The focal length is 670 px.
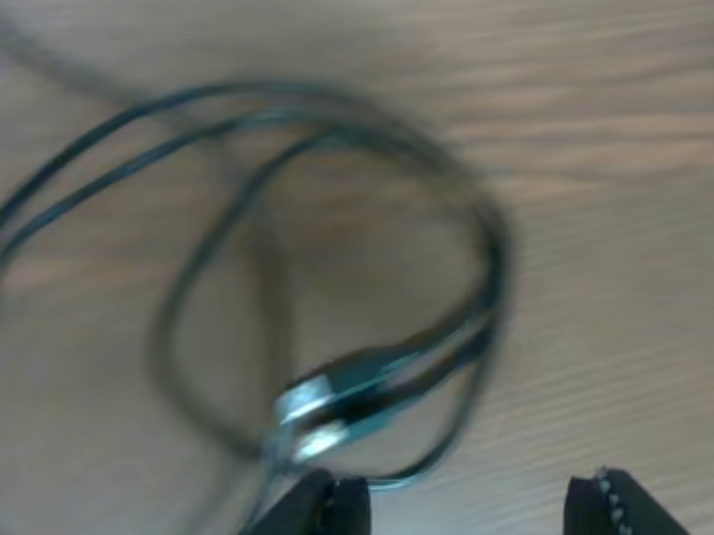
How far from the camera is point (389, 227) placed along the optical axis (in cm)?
29.4

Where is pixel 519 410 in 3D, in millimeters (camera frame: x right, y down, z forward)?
(68, 60, 272)

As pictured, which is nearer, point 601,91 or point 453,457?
point 453,457

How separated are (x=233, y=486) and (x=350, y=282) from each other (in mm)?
91

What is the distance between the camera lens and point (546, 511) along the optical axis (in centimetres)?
26.1

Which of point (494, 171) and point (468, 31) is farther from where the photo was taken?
point (468, 31)

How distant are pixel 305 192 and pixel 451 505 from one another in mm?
144

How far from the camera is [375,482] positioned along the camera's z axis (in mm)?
263

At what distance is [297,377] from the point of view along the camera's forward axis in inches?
10.79

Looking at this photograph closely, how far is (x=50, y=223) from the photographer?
289mm

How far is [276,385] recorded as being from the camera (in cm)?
27.3

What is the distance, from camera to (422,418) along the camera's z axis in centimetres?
27.0

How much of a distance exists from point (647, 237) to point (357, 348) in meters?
0.144

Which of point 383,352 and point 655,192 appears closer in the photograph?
point 383,352

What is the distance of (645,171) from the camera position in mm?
306

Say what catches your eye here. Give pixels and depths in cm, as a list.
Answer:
- silvery plug (330, 402): 27.1 cm
- coil (490, 270): 28.9 cm

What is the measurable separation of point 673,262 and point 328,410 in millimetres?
171

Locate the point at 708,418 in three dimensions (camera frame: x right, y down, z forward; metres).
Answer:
(0.155, 0.067, 0.273)
